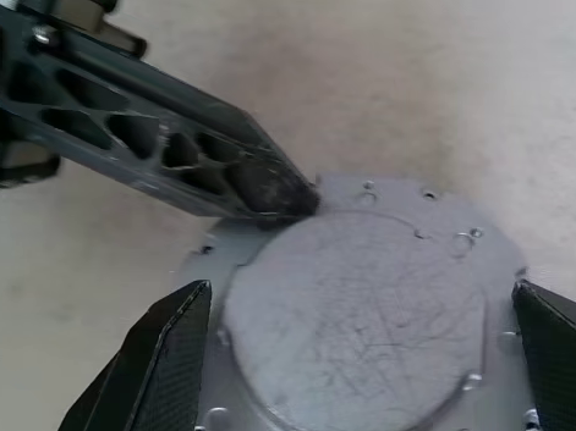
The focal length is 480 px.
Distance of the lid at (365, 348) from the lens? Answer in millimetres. 94
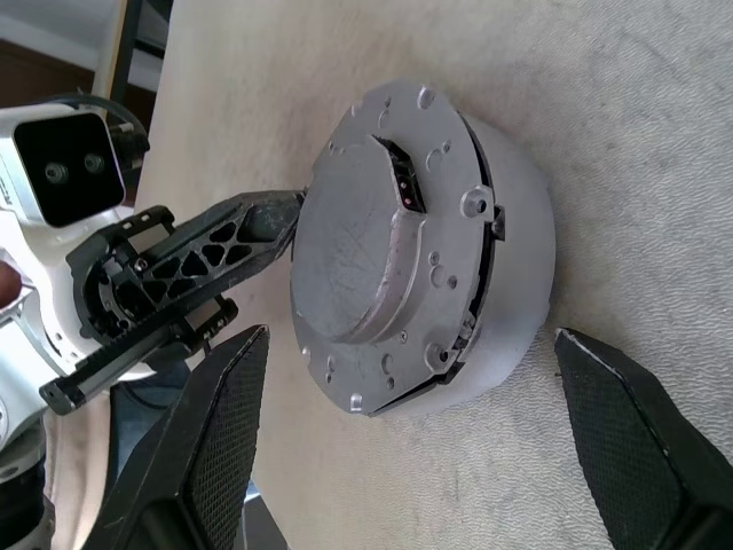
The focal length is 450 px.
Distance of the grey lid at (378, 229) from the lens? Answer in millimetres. 107
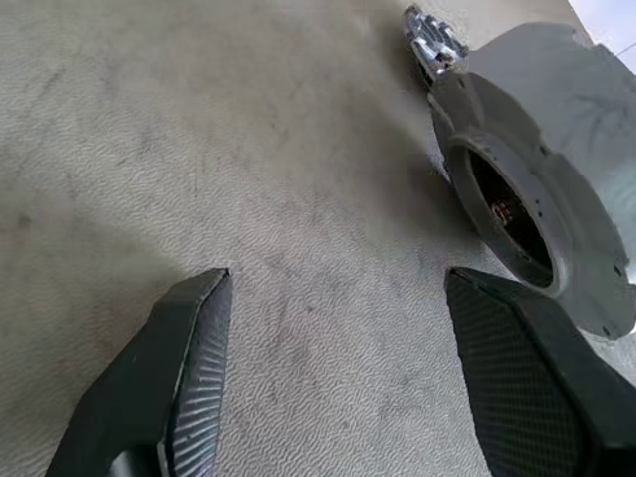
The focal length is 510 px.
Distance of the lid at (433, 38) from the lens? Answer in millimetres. 176
